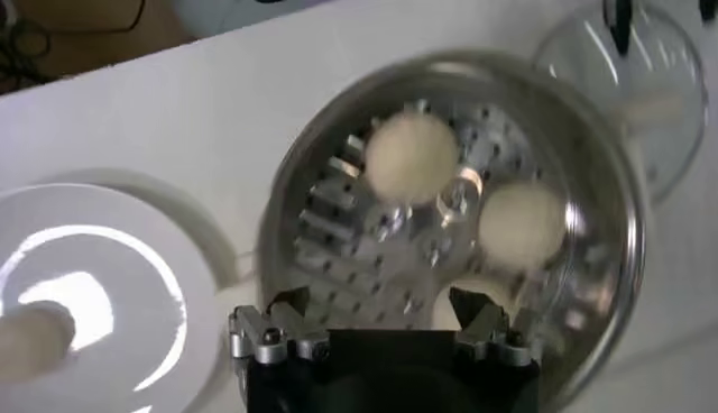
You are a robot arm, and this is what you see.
What gripper opening do I need for the round cream-white dough bun at pixel (412,149)? Report lengths in cm. Just the number.
7.1
